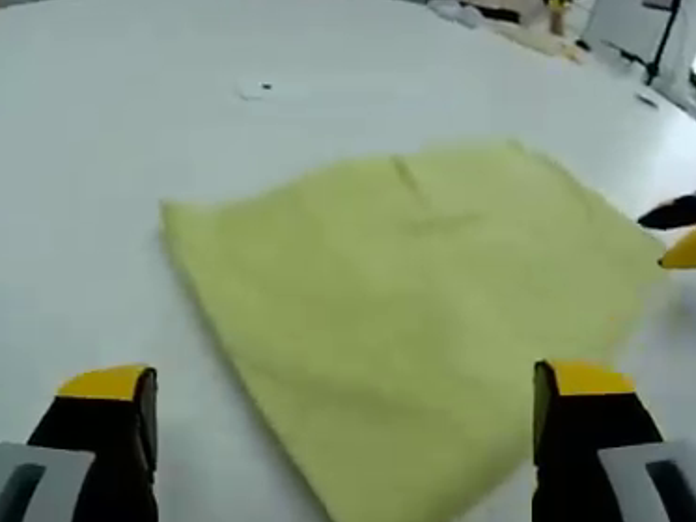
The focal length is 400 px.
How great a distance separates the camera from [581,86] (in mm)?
747

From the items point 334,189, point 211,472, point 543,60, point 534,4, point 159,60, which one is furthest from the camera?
point 534,4

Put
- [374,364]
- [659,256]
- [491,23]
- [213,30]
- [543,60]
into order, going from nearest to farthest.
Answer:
[374,364] → [659,256] → [213,30] → [543,60] → [491,23]

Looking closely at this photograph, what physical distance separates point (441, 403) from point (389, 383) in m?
0.03

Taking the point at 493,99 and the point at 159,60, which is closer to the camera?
the point at 159,60

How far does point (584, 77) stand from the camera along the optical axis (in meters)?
0.87

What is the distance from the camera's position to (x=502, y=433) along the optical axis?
166mm

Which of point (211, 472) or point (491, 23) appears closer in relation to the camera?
point (211, 472)

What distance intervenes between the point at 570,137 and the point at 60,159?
0.58 m

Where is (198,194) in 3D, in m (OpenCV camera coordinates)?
(-0.096, -0.040, 0.239)

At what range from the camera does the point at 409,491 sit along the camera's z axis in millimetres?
142

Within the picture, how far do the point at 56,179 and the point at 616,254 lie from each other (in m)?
0.44

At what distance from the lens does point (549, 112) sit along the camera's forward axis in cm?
51.8

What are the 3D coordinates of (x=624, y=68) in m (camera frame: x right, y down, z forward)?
(1.420, -0.907, 1.470)

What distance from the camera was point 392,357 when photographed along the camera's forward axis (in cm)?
18.4

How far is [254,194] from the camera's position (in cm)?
25.0

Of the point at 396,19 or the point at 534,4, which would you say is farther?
the point at 534,4

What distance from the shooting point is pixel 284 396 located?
0.16 m

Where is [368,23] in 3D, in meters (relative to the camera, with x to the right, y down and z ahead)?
(0.040, -0.446, 0.652)

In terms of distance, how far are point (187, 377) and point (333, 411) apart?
6.4 cm

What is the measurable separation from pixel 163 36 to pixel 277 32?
171 mm

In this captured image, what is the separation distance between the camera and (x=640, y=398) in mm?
191

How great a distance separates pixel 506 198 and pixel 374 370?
0.653 feet
